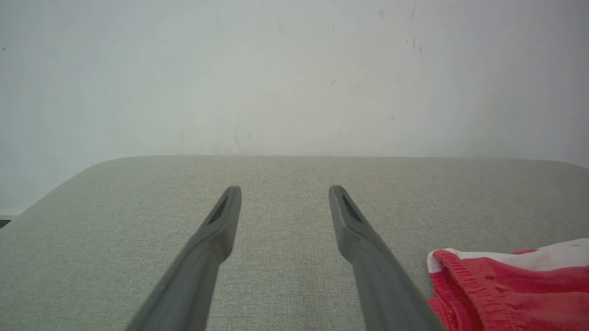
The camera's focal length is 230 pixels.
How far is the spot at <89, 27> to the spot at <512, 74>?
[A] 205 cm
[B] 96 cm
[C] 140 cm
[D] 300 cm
[B]
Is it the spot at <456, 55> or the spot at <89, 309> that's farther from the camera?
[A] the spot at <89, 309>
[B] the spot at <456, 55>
[B]
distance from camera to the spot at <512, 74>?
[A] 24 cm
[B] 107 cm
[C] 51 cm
[C]
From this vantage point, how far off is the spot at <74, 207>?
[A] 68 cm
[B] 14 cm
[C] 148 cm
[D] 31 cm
[D]
